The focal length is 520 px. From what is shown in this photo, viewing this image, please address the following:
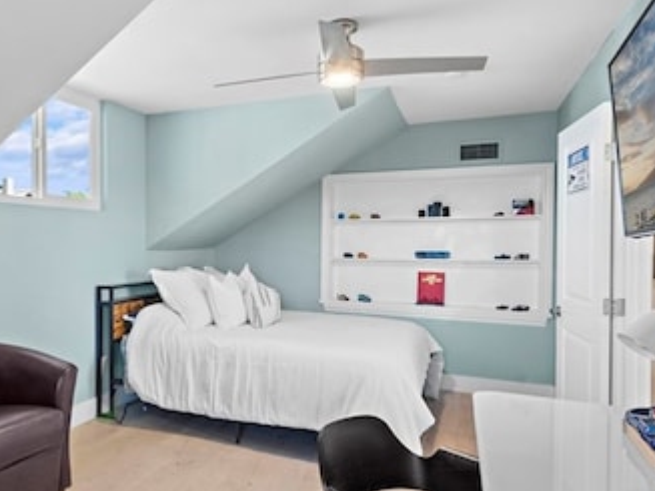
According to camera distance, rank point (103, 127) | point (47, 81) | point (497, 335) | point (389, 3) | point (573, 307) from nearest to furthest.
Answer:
point (47, 81), point (389, 3), point (573, 307), point (103, 127), point (497, 335)

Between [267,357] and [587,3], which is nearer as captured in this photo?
[587,3]

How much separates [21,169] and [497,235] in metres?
3.98

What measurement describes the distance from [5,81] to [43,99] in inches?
7.9

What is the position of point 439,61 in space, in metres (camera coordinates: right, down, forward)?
(0.52, -0.92, 2.75)

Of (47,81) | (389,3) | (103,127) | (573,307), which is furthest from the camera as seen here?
(103,127)

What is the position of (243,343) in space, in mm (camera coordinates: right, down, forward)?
(-577, 647, 3374)

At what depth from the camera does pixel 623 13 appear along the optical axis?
9.32ft

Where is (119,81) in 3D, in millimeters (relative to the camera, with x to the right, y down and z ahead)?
(-1468, -1155, 3413)

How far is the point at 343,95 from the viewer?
3049 millimetres

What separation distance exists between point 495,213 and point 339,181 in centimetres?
141

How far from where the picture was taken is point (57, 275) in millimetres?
3333

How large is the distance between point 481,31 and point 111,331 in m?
3.11

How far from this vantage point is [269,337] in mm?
3524

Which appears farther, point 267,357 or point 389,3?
point 267,357

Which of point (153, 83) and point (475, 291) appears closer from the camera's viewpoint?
point (153, 83)

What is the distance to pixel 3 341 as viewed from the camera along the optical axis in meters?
2.88

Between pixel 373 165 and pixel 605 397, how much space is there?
3.00 metres

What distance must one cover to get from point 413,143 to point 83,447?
382cm

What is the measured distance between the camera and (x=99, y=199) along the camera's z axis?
3.80m

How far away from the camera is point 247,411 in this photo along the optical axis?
10.8 ft

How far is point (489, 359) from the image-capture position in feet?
16.4

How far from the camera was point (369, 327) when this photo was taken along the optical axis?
13.6ft
